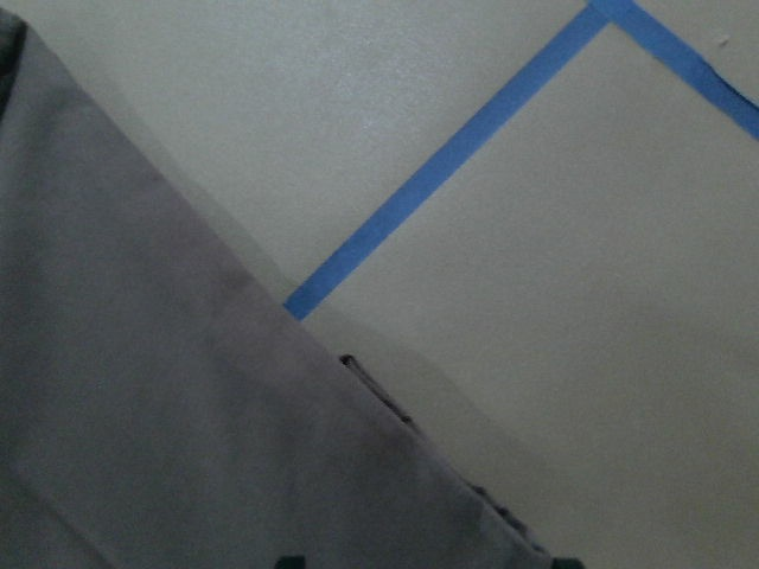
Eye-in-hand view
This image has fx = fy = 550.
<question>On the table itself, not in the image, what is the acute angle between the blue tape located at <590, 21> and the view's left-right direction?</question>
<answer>43°.</answer>
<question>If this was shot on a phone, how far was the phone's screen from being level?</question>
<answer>14°.</answer>
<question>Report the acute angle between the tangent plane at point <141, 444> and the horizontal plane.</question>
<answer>6°.</answer>
